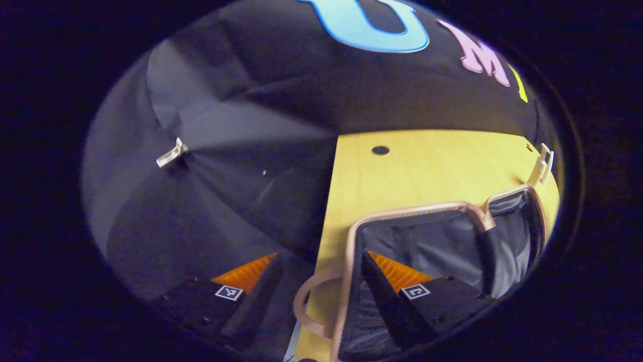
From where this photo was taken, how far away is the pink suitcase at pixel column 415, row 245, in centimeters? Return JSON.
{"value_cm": 18.8}
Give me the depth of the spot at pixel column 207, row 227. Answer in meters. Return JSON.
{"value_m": 0.320}
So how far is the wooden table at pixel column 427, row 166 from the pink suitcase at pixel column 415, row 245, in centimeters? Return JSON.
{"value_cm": 27.5}
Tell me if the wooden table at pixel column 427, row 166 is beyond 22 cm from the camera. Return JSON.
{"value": true}
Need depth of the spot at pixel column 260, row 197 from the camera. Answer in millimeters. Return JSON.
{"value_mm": 485}
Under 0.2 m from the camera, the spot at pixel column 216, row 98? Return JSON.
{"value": false}
